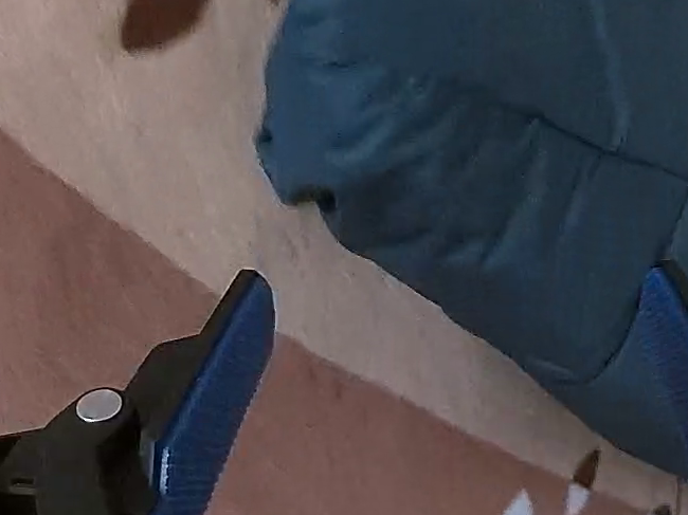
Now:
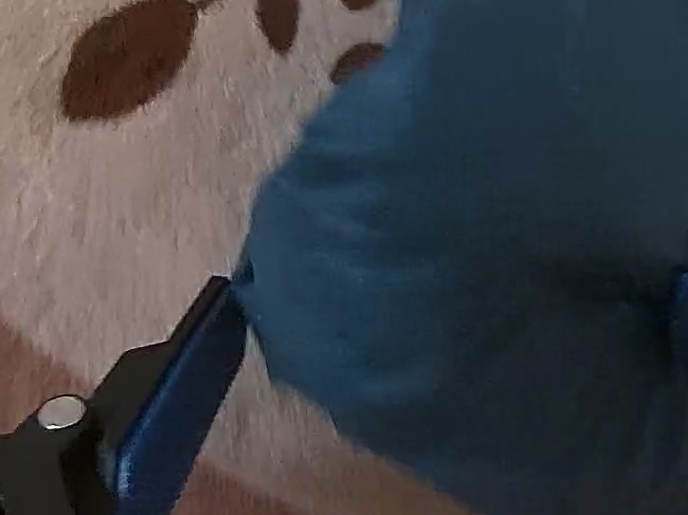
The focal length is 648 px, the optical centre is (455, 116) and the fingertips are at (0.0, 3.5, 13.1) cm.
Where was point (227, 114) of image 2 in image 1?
[239, 47]
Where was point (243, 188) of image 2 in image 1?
[256, 99]
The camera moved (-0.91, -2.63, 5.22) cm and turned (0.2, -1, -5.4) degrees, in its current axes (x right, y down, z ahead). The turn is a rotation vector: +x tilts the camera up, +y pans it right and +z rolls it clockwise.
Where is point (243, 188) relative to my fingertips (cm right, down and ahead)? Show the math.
In image 1: (256, 99)
Lens distortion: small
Without the rotation = (256, 99) rotated by (-0.2, 1, 5.4) degrees = (271, 83)
Parallax in y = 83 - 188 = -105 px
Pixels from centre = 83 - 116 = -33 px
Depth = (focal length * move down - pixels from centre * move ahead) / parallax = (648 * (-2.63) - (-33) * 5.22) / (-105) = (-1704.24 - (-172.26)) / (-105) = -1531.98 / (-105) = 14.6 cm
Right of the camera: about -5.0 cm
Down from the camera: about 1.7 cm
Offset = (right, down, depth) - fingertips = (-5.0, 1.7, 14.6) - (0.0, 3.5, 13.1) = (-5.0, -1.8, 1.5) cm
Between the fingers? no
